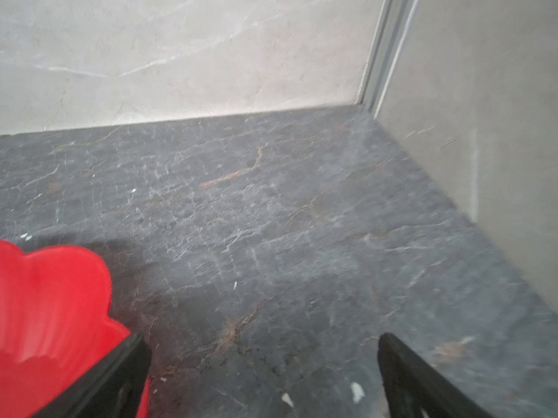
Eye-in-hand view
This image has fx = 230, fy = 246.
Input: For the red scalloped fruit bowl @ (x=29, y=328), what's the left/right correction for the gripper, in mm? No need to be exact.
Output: 172 mm to the left.
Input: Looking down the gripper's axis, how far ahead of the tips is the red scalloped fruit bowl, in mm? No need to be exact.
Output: 56 mm.
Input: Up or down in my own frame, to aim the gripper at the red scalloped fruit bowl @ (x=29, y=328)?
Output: Down.
